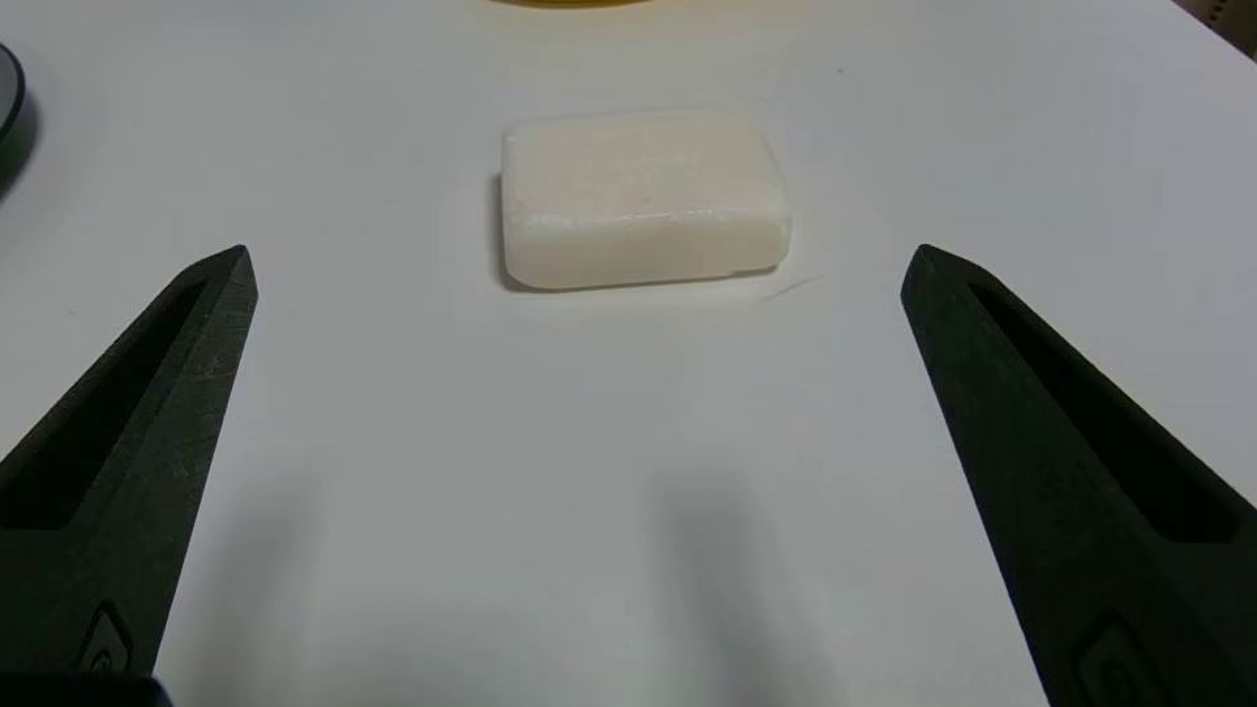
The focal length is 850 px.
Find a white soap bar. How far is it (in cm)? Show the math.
Position in the image: (644, 195)
Opposite edges: (501, 209), (785, 187)
Size in pixels = √((785 − 501)² + (209 − 187)²) = 285 px
Actual size ≈ 9.0 cm
Distance = focal length × actual size / size in pixels = 850 × 9.0 / 285 = 26.8 cm
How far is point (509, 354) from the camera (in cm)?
26.7
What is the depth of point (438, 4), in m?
0.443
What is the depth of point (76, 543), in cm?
8.3
